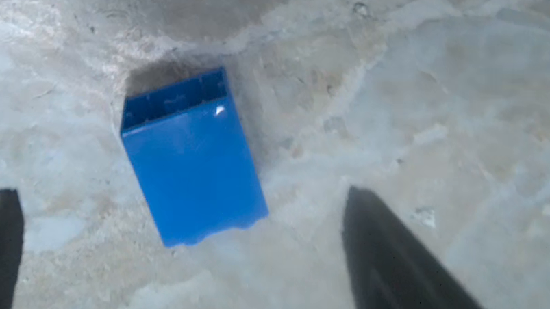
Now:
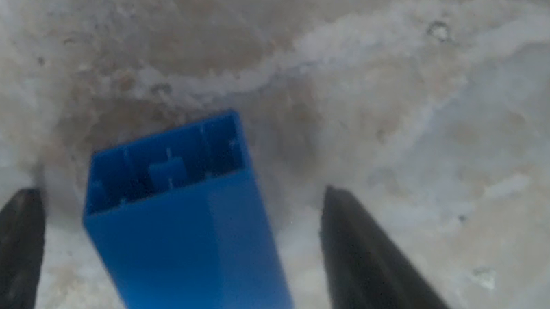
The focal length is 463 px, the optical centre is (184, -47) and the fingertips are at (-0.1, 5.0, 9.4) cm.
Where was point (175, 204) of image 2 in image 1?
[182, 124]
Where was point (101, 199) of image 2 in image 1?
[131, 121]
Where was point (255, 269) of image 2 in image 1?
[240, 181]
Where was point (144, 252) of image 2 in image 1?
[162, 162]
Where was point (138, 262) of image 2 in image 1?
[157, 167]
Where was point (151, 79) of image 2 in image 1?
[166, 44]
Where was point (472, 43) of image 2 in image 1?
[386, 18]
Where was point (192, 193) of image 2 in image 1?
[193, 114]
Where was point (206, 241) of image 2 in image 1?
[204, 153]
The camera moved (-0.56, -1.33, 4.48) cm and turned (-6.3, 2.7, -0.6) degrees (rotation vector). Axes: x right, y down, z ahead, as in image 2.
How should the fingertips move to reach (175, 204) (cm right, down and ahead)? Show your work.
Match in image 1: (182, 124)
Lens distortion: small
Corrected for the turn = (182, 124) rotated by (6.3, -2.7, 0.6) degrees = (159, 68)
Parallax in y = 68 − 204 = -136 px
Pixels from centre = 68 − (-47) = 115 px
Depth = (focal length × move down − pixels from centre × move ahead) / parallax = (463 × (-1.33) − 115 × 4.48) / (-136) = (-615.79 − 515.2) / (-136) = -1130.99 / (-136) = 8.3 cm
Right of the camera ≈ -0.1 cm
Down from the camera ≈ 4.2 cm
From the fingertips = (right, down, depth) − fingertips = (-0.1, 4.2, 8.3) − (-0.1, 5.0, 9.4) = (0.0, -0.8, -1.1) cm
Between the fingers? maybe
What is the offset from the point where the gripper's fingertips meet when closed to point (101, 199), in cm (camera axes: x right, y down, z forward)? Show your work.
Match in image 1: (131, 121)
Lens distortion: small
Corrected for the turn = (131, 121) rotated by (6.3, -2.7, 0.6) degrees = (109, 66)
Parallax in y = 66 − 199 = -133 px
Pixels from centre = 66 − (-47) = 113 px
Depth = (focal length × move down − pixels from centre × move ahead) / parallax = (463 × (-1.33) − 113 × 4.48) / (-133) = (-615.79 − 506.24) / (-133) = -1122.03 / (-133) = 8.4 cm
Right of the camera ≈ -1.5 cm
Down from the camera ≈ 4.2 cm
From the fingertips = (right, down, depth) − fingertips = (-1.5, 4.2, 8.4) − (-0.1, 5.0, 9.4) = (-1.4, -0.8, -1.0) cm
Between the fingers? maybe
